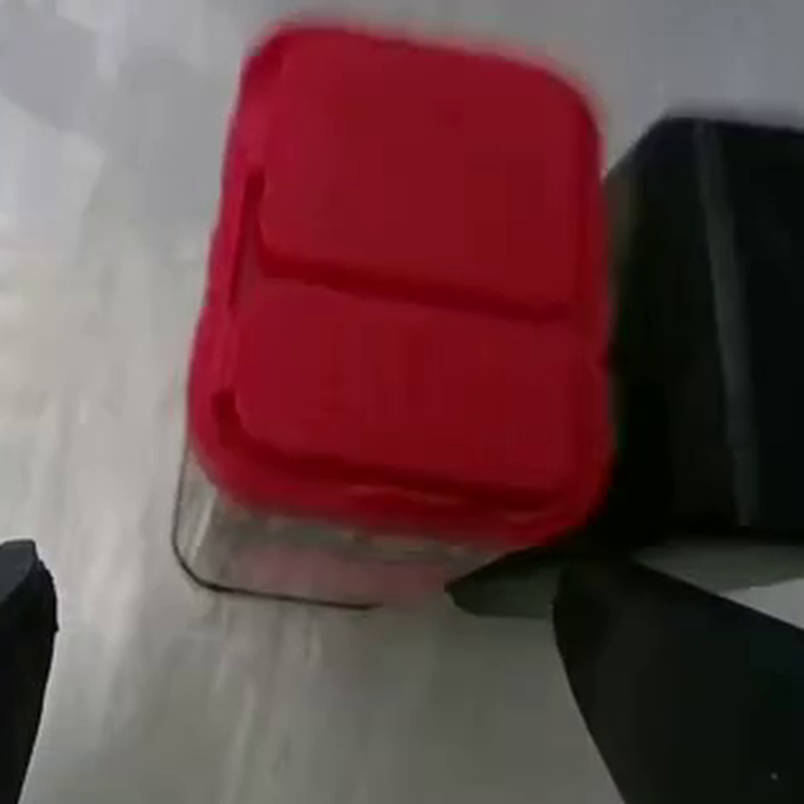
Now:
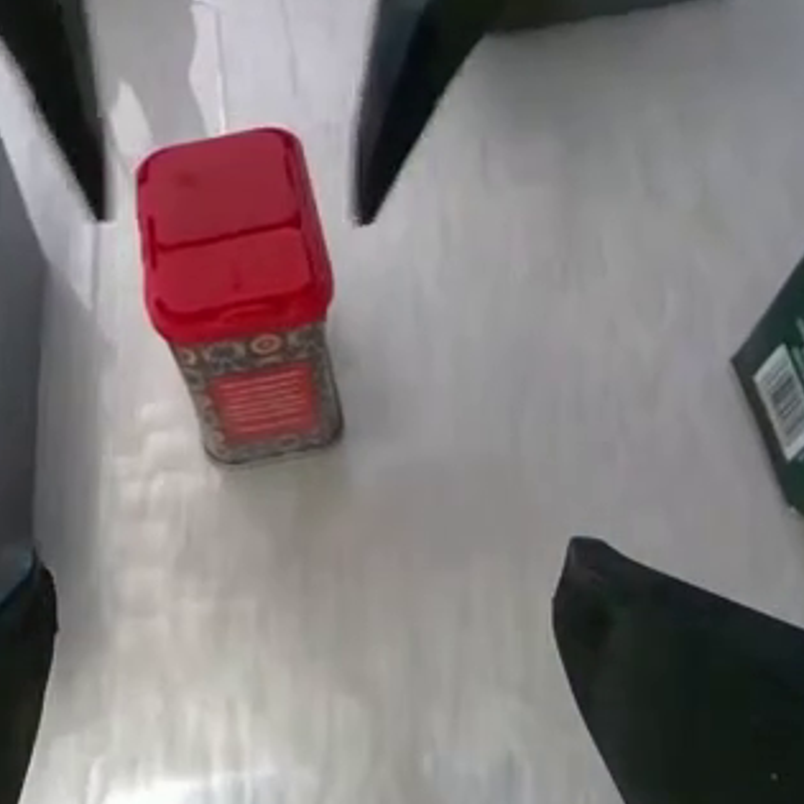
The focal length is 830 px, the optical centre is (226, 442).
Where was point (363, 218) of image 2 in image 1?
moved
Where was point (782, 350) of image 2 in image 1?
hidden
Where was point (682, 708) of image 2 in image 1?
on the gripper
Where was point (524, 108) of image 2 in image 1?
out of view
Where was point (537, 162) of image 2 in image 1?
out of view
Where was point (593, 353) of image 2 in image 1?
hidden
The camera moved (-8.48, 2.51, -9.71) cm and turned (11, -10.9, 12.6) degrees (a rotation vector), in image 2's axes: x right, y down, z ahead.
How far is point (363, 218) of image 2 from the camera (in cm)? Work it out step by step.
Match in image 1: it moved, so can't triangulate
Estimated depth ≈ 19.1 cm
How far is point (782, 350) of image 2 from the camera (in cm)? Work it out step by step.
Match in image 1: hidden, so can't triangulate
Estimated depth ≈ 23.4 cm
